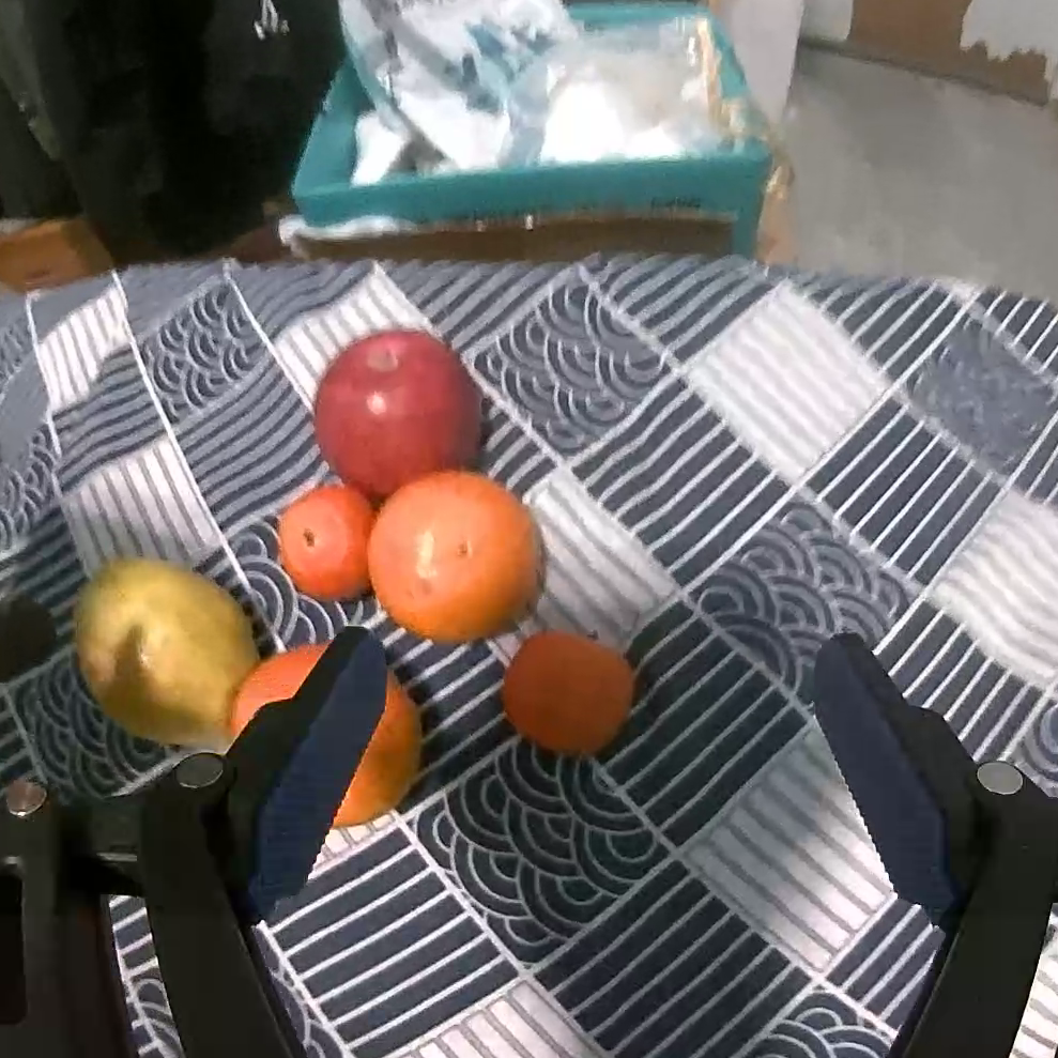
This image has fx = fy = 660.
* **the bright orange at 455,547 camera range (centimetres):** 22.1
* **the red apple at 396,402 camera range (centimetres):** 23.7
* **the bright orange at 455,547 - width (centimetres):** 6.2
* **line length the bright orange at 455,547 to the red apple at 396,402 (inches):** 2.3
